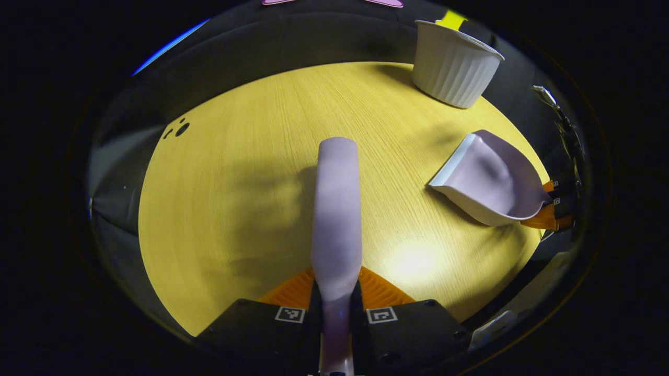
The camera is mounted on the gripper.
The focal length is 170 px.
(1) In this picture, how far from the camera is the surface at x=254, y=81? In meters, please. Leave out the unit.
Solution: 0.306
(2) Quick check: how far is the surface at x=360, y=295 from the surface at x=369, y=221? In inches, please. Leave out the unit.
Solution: 4.2
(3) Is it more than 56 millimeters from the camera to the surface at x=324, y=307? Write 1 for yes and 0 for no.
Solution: 1
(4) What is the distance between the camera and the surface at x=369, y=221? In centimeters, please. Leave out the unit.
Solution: 18.1
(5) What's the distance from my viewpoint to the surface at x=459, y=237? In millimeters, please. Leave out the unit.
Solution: 168
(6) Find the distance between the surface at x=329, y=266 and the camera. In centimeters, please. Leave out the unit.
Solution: 9.6
